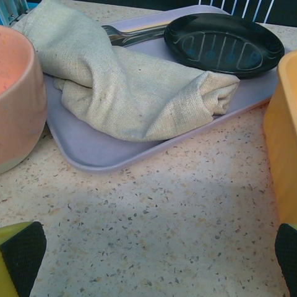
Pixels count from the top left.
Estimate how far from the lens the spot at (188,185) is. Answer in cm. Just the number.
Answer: 19
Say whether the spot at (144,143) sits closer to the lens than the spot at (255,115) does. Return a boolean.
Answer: True
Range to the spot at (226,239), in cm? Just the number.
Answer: 16
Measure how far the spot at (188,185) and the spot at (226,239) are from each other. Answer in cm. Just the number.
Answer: 5
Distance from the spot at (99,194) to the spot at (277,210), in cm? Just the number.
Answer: 13
